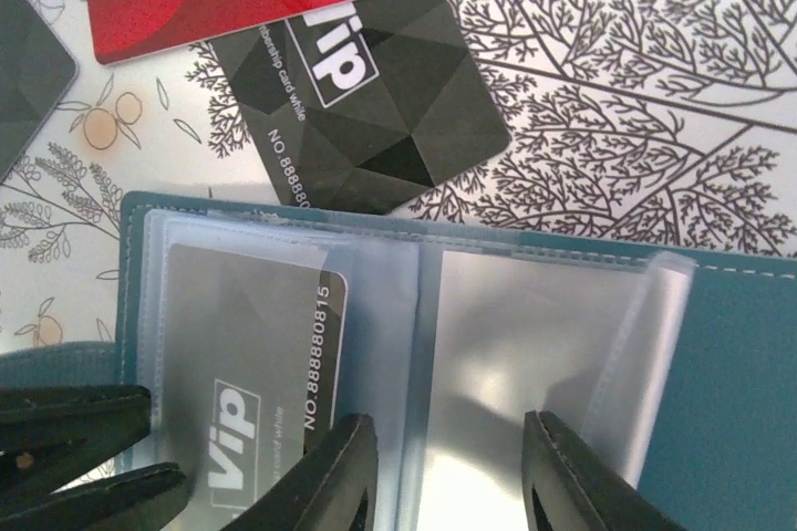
The fingertips would come level with the red card at (138,27) after a forward move of 59 mm.
The side of the gripper that the black VIP card at (373,118) is on is the left.
The side-to-side move that centers the gripper on the red card at (138,27) is 81 mm to the left.
Depth-wise, along the approach, the black VIP card at (373,118) lies in front of the fingers by 36 mm.
The TCP, moving up or down in the tool frame to center on the black VIP card at (373,118), needs to go 57 mm up.
To line up on the red card at (138,27), the camera view shows the gripper should go up.
